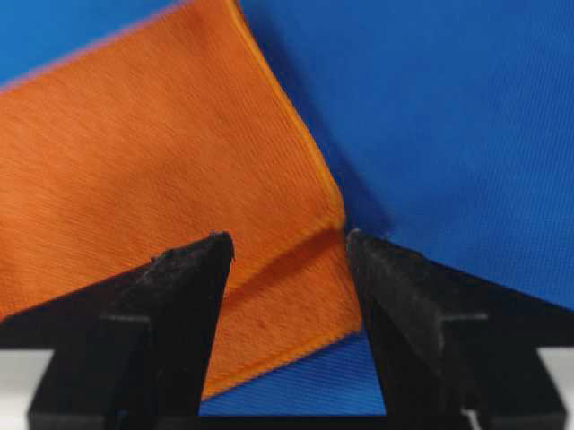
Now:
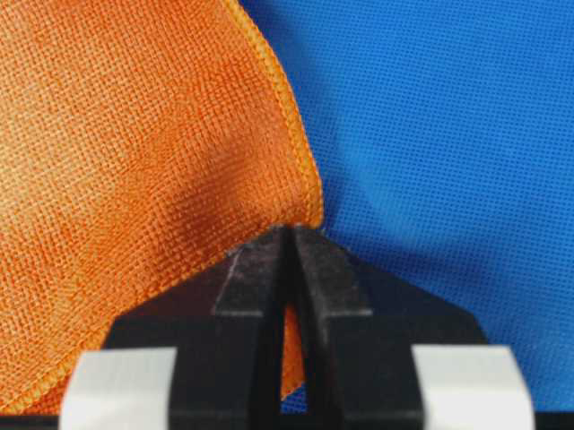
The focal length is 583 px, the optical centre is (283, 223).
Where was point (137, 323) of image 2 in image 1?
on the gripper
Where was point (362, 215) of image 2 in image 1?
moved
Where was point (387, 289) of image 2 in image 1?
on the gripper
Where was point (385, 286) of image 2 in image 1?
on the gripper
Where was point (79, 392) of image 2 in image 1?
on the gripper
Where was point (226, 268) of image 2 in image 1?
on the gripper
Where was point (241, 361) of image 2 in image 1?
on the gripper
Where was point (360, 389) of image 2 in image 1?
on the gripper
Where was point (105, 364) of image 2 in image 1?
on the gripper
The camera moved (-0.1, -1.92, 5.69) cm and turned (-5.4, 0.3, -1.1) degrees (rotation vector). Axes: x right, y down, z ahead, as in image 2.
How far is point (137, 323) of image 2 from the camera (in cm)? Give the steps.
Match in image 1: it moves with the camera, so can't triangulate
Depth ≈ 9.5 cm
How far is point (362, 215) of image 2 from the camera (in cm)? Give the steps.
Match in image 1: it moved, so can't triangulate
Depth ≈ 15.9 cm
